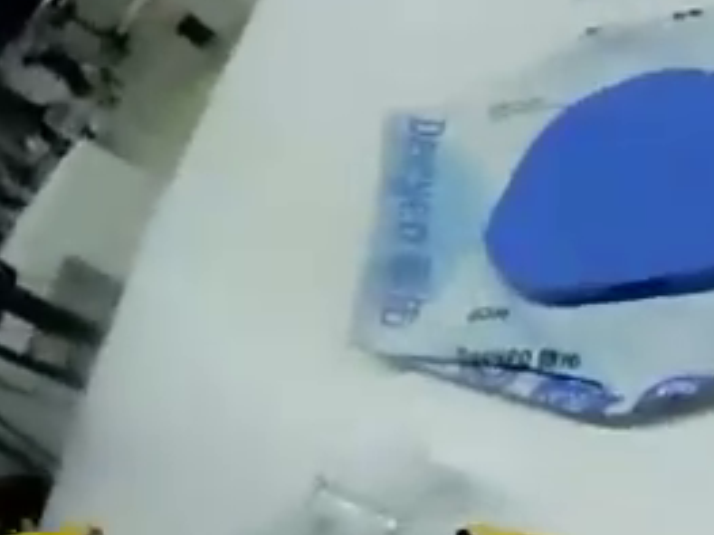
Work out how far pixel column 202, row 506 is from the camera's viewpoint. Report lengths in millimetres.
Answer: 268 mm.
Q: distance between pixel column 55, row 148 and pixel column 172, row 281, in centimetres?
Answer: 505.2 cm.
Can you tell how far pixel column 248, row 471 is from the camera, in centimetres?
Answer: 25.6 cm.
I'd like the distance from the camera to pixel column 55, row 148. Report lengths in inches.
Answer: 183.2 in.
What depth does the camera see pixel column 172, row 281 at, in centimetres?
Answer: 45.2 cm.
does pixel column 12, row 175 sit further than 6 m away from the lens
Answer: No.
